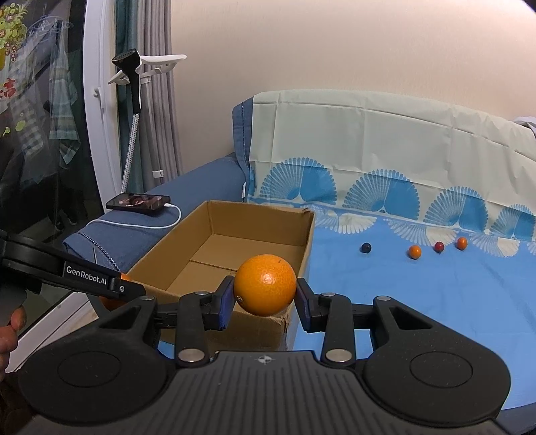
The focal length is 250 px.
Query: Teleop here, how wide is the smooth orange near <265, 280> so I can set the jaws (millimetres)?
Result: Approximately 33 mm.
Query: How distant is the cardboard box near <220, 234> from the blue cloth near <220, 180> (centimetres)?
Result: Roughly 19.5 cm.
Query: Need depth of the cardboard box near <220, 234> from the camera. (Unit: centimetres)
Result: 68.4 cm or so.
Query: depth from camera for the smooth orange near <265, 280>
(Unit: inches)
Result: Its depth is about 4.9 in.
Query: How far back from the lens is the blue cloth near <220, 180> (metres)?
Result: Around 0.781 m.
